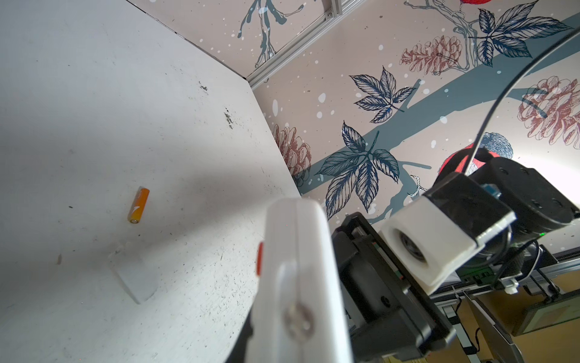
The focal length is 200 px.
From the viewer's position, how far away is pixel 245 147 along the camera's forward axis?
57.5 centimetres

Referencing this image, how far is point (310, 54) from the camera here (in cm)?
80.8

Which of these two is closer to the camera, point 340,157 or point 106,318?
point 106,318

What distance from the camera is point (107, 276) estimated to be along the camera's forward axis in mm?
202

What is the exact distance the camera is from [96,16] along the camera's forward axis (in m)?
0.325

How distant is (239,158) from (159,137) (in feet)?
0.675

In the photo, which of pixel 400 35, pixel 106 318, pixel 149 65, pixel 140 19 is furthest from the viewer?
pixel 400 35

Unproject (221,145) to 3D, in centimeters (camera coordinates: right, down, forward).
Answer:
(-15.6, -6.8, 47.4)

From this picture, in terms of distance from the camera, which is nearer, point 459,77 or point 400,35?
point 459,77

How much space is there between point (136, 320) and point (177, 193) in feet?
0.513

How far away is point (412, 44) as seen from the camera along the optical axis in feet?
2.244

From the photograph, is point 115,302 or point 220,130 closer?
point 115,302

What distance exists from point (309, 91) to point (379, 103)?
26.8cm

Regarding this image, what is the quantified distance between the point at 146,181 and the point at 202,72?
378 mm

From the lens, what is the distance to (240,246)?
15.15 inches

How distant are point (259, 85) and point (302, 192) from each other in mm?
477

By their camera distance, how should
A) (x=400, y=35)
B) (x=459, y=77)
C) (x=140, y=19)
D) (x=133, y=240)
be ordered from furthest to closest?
(x=400, y=35) → (x=459, y=77) → (x=140, y=19) → (x=133, y=240)

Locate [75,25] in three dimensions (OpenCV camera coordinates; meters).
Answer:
(-0.300, -0.198, 0.286)

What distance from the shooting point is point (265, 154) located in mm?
673

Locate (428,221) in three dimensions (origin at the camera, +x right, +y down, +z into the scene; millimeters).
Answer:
(70, 21, 102)

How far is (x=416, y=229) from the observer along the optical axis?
106mm

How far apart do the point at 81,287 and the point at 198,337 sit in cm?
13.6

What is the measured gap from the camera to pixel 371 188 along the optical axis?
768 mm
